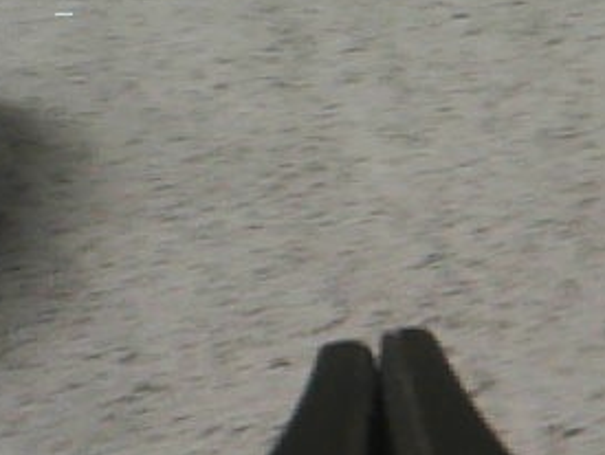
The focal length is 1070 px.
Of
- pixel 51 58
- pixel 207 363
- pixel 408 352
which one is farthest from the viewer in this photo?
pixel 51 58

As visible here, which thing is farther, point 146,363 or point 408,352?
point 146,363

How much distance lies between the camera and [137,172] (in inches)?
11.91

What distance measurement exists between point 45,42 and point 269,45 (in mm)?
82

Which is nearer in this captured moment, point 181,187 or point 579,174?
point 579,174

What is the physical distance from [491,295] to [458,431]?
153mm

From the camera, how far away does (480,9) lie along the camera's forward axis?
0.306 meters

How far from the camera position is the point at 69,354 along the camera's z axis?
0.877 feet

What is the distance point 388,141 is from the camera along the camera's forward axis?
0.282 metres

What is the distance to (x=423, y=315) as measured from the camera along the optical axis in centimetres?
24.4

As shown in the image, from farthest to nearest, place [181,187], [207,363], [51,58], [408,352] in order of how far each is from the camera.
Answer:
[51,58] > [181,187] > [207,363] > [408,352]

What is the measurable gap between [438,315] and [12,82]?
174 millimetres

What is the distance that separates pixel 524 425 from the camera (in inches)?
8.65

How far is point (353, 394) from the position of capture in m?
0.100

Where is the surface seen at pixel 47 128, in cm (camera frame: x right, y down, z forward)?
(-7.6, -3.0, 32.8)

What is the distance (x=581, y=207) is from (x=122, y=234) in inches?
4.71

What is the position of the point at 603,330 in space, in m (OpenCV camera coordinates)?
(0.064, 0.022, 0.228)

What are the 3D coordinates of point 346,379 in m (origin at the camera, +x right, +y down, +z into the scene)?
(0.004, 0.014, 0.103)

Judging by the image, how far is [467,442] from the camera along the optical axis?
0.296ft

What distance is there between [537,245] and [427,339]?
14.0 cm

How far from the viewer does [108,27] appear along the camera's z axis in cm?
35.3
